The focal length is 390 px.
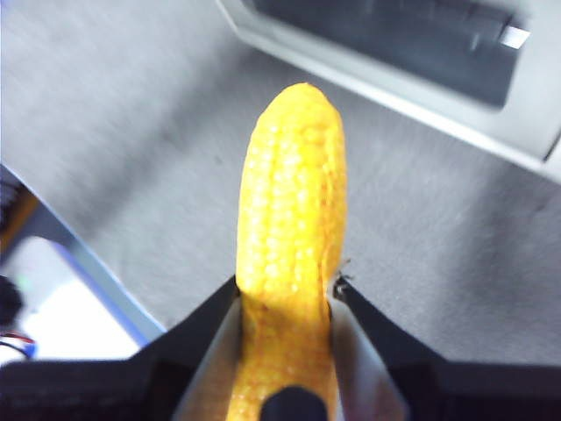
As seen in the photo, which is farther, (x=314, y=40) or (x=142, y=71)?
(x=142, y=71)

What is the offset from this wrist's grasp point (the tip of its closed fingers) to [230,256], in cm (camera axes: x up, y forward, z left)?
(-1.7, 22.8, 5.2)

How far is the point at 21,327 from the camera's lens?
41.1 cm

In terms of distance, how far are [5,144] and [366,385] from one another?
59.3 centimetres

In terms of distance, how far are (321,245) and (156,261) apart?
308 mm

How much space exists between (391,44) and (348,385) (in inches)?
8.95

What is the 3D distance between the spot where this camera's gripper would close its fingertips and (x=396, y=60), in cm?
20.0

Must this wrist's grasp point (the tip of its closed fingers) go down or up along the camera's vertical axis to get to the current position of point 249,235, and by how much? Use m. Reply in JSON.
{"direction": "up", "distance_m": 0.018}

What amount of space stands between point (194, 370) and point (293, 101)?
7.9cm

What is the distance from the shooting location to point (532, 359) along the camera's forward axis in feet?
0.869

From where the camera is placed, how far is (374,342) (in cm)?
9.1

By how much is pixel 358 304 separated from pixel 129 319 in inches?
13.00

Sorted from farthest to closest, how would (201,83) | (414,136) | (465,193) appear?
1. (201,83)
2. (414,136)
3. (465,193)

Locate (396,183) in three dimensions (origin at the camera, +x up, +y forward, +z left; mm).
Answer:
(21, 331, -91)

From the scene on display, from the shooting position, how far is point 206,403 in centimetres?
8.9

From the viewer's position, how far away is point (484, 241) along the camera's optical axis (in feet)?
0.970

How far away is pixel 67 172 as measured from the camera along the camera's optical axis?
465mm

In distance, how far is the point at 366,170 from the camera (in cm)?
34.3

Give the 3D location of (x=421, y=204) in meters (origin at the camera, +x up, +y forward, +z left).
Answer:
(0.004, 0.319, -0.108)

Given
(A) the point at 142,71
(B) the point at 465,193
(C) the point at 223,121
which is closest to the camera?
(B) the point at 465,193

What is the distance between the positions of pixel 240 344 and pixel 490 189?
10.23 inches

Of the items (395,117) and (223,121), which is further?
(223,121)

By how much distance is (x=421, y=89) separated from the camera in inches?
10.96

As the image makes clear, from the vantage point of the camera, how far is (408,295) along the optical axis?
302 millimetres

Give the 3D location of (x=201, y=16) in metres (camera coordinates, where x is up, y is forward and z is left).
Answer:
(0.228, 0.470, 0.102)

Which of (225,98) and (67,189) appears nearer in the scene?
(225,98)

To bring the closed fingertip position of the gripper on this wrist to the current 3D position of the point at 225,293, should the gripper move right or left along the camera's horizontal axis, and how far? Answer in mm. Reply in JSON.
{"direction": "left", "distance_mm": 18}
